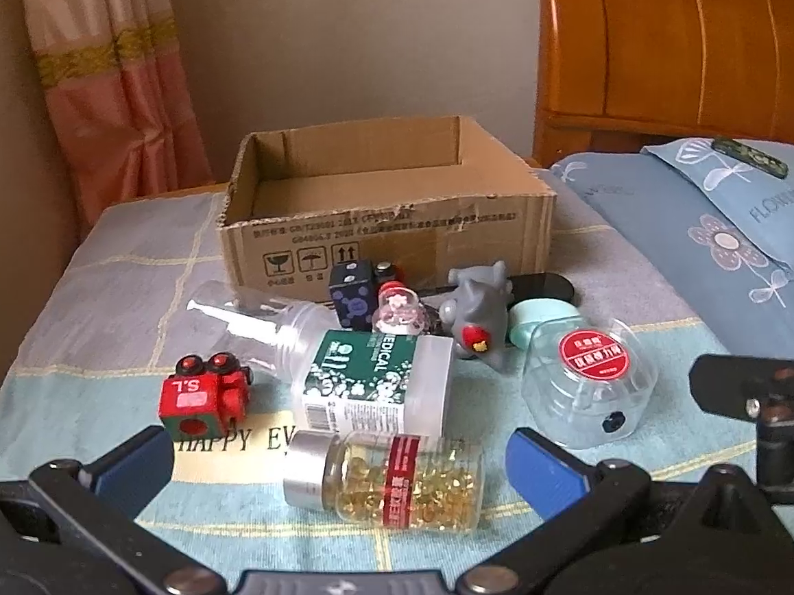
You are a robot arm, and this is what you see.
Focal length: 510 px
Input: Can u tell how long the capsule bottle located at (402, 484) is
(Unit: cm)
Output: 9.1
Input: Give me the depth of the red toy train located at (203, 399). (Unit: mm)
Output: 281
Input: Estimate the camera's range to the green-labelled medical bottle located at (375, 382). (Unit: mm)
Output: 262
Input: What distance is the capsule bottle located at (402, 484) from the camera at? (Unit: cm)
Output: 21.3
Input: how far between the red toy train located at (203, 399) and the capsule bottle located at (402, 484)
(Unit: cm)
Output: 12.7
